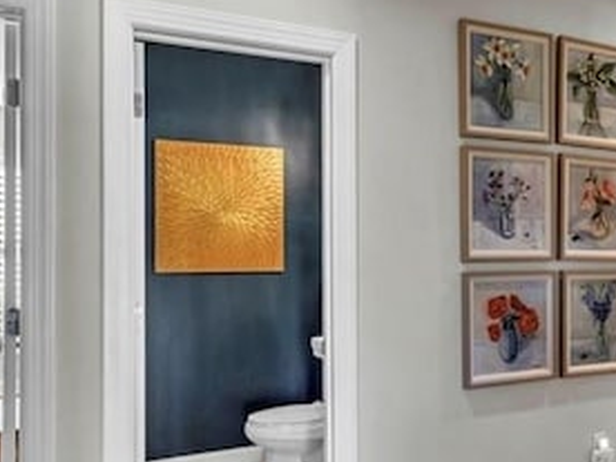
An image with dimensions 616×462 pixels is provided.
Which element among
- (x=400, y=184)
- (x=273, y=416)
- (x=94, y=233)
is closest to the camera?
(x=94, y=233)

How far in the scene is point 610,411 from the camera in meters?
3.02

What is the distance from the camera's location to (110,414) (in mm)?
2215

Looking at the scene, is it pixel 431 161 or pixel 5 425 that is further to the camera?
pixel 431 161

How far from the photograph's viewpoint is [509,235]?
2813 mm

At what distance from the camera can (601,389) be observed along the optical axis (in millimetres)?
3004

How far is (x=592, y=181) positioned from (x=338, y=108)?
1276 mm

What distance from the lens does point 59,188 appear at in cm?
218

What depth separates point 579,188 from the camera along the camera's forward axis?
296 centimetres

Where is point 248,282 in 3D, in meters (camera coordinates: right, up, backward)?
(-0.34, -0.31, -4.18)

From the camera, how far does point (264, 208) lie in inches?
163

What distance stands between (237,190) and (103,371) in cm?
200

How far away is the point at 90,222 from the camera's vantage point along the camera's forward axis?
7.27 ft

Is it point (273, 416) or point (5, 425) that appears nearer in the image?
point (5, 425)

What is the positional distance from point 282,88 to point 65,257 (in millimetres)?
2318

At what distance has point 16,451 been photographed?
224cm

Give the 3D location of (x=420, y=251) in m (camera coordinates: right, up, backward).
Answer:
(0.45, -0.08, -2.67)

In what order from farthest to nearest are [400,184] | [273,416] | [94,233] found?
[273,416] → [400,184] → [94,233]

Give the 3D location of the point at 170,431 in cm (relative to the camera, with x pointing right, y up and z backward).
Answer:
(-77, -115, -396)

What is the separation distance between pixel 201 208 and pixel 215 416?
1.22 metres

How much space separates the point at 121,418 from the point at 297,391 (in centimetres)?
214

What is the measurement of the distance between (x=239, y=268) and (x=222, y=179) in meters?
0.54

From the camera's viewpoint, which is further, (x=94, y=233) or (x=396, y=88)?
(x=396, y=88)
